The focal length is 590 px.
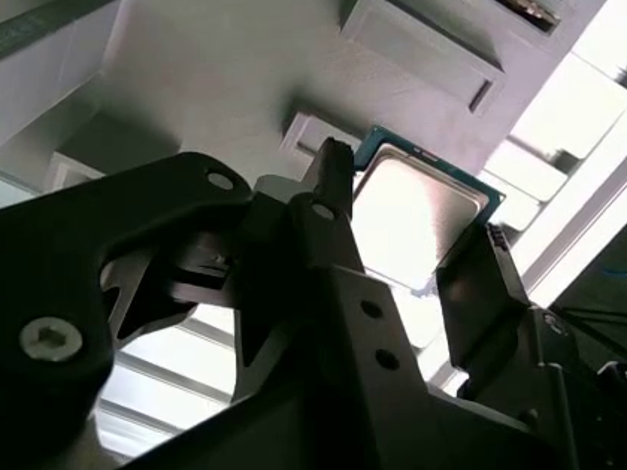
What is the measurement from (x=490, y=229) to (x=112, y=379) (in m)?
0.245

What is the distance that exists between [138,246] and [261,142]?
146 millimetres

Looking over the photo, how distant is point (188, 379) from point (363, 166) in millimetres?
213

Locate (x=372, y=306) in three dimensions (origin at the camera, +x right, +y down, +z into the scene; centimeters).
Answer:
(0.9, 1.1, 9.2)

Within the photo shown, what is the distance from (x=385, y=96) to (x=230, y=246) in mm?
127

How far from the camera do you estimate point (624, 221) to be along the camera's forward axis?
0.245m

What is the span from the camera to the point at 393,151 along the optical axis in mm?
142

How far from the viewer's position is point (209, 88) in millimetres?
225

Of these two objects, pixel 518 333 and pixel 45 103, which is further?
pixel 45 103

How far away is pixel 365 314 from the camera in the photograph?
89 mm

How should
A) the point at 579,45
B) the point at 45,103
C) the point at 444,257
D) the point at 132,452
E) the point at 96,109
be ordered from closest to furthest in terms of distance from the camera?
the point at 444,257 → the point at 45,103 → the point at 579,45 → the point at 96,109 → the point at 132,452

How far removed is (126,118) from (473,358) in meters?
0.168

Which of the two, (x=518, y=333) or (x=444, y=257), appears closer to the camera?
(x=518, y=333)

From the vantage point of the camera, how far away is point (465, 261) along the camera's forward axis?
0.484 feet

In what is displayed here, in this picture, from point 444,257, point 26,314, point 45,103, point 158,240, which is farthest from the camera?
point 45,103

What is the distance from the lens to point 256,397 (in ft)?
0.257

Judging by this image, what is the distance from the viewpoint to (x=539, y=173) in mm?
239

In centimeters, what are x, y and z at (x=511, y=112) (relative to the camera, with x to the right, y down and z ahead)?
(7.5, -4.6, 21.9)

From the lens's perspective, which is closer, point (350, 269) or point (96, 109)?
point (350, 269)

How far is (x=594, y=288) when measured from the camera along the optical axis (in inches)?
50.59

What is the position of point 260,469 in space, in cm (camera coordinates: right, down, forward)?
(-0.6, 2.7, 6.7)

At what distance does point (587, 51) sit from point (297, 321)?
176 millimetres

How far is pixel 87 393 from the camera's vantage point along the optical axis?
6.8 centimetres
